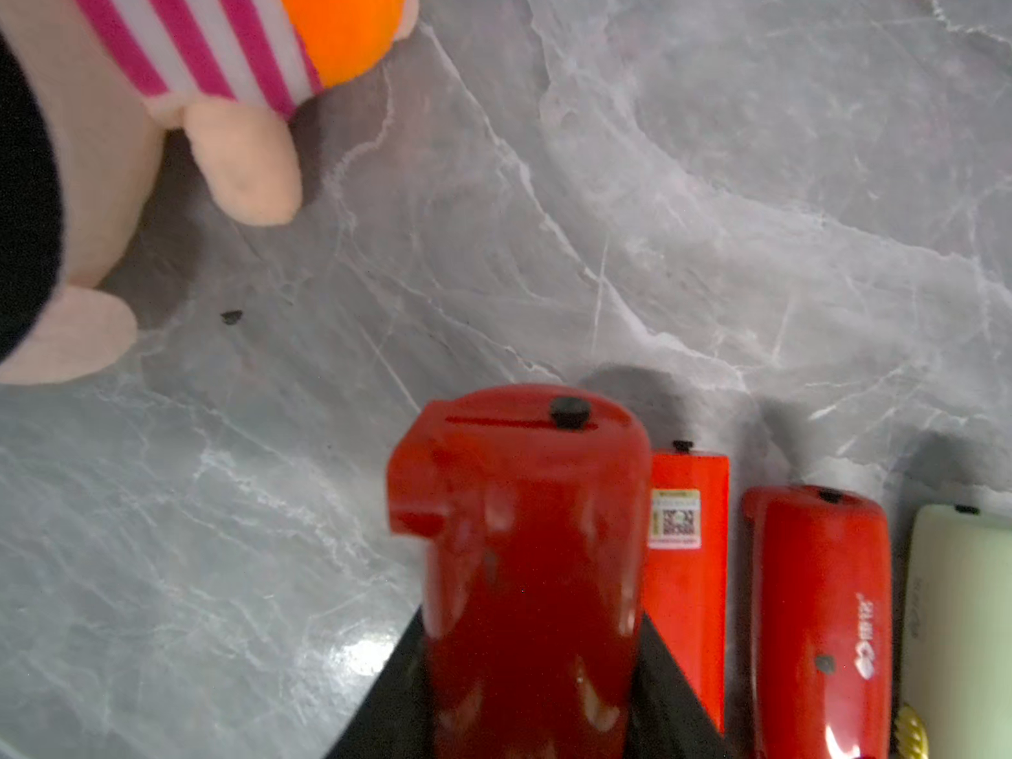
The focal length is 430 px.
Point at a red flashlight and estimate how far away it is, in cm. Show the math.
Pixel: (527, 520)
Edges: (426, 571), (644, 571)
Apparent size = 644 - 426 = 218 px
Physical size ≈ 3.2 cm
Depth = focal length × physical size / apparent size = 430 × 3.2 / 218 = 6.3 cm
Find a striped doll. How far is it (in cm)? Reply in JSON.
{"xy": [204, 50], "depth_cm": 9.5}
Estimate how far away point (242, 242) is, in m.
0.135
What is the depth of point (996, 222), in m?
0.166
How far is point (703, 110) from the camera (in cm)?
15.3
